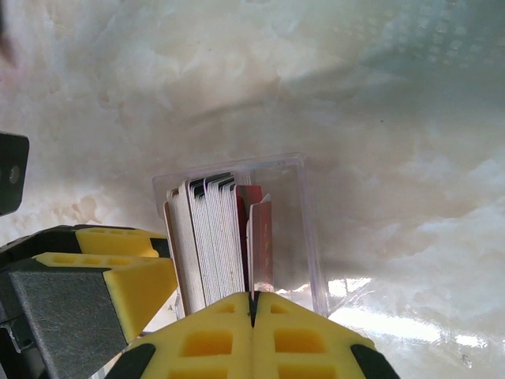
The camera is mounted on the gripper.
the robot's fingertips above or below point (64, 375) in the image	above
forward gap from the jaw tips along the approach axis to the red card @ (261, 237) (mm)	41
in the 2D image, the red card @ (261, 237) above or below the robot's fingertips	above
